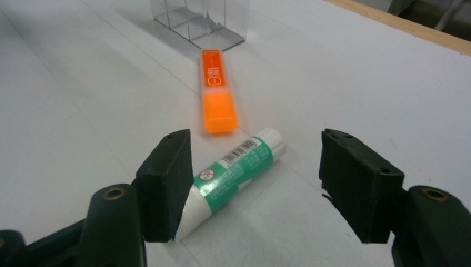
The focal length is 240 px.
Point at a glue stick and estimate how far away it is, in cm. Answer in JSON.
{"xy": [228, 175], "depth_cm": 15.1}
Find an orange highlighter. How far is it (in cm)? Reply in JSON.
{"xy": [220, 115], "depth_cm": 19.1}
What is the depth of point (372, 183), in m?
0.07
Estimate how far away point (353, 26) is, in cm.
34.0
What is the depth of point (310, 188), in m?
0.17
